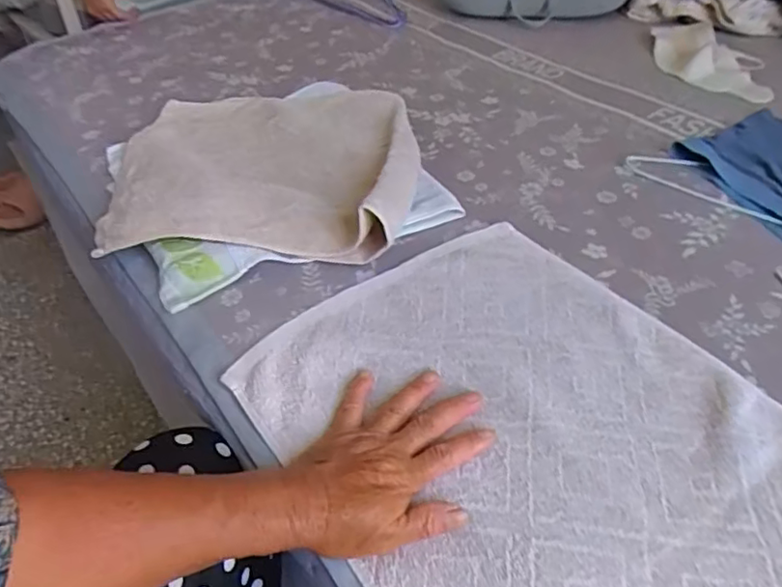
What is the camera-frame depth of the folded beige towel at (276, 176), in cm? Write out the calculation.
Opposite edges: (117, 170), (417, 178)
Physical span parallel to the image plane ≈ 35.2 cm
Span in pixels = √((417 − 117)² + (178 − 170)²) = 300 px
Focal length ≈ 610 px
Distance from the camera = focal length × physical span ÷ span in pixels = 610 × 35.2 ÷ 300 = 71.6 cm
